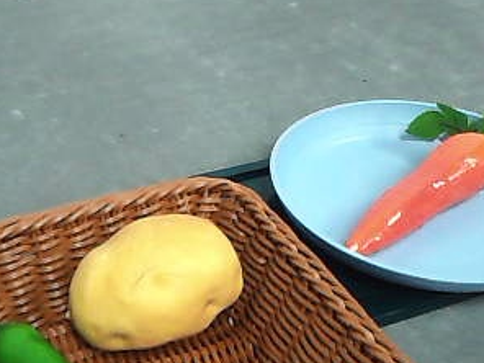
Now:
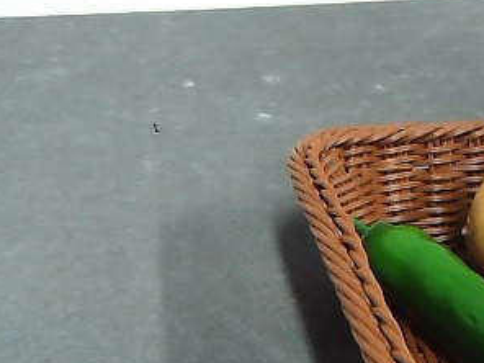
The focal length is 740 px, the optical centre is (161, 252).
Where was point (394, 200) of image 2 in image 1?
[16, 286]
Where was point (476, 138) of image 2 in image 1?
[72, 221]
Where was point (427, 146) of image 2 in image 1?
[32, 236]
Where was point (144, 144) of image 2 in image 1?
out of view
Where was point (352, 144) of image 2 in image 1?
out of view
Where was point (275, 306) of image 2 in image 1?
out of view
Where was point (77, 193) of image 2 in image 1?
out of view
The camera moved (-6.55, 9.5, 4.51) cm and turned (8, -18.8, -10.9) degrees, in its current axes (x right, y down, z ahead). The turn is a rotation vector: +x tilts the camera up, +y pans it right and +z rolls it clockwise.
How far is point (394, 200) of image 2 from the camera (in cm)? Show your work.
Match in image 1: (16, 286)
Lens distortion: small
With the camera's turn undone = (16, 286) rotated by (-8, 18.8, 10.9) degrees = (246, 385)
Shift in y = 385 - 200 = 185 px
Pixels from centre = 385 - 252 = 133 px
Depth = (focal length * move down - pixels from centre * move ahead) / shift = (740 * 9.5 - 133 * 4.51) / 185 = (7030 - 599.83) / 185 = 6430.17 / 185 = 34.8 cm
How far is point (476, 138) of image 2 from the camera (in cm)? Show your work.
Match in image 1: (72, 221)
Lens distortion: small
With the camera's turn undone = (72, 221) rotated by (-8, 18.8, 10.9) degrees = (314, 332)
Shift in y = 332 - 138 = 194 px
Pixels from centre = 332 - 252 = 80 px
Depth = (focal length * move down - pixels from centre * move ahead) / shift = (740 * 9.5 - 80 * 4.51) / 194 = (7030 - 360.8) / 194 = 6669.2 / 194 = 34.4 cm
